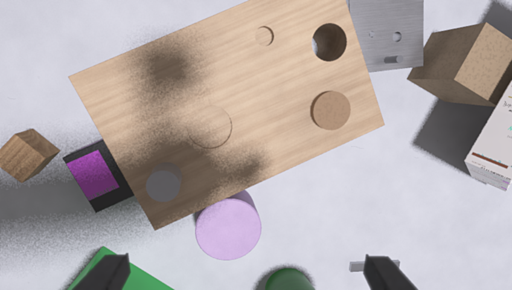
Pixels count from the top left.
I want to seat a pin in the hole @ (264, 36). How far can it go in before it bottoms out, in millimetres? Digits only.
7
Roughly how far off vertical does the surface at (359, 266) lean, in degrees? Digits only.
88
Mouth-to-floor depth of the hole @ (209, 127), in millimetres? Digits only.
4
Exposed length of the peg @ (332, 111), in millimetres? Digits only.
8
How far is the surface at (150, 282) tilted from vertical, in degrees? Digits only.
0
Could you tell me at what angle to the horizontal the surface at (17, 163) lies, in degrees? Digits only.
0
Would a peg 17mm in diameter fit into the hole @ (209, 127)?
yep
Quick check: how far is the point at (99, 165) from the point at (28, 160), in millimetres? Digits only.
56
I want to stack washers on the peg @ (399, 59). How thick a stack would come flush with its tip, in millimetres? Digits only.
20
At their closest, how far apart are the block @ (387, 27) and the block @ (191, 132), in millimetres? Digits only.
5
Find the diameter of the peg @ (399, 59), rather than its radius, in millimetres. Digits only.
7
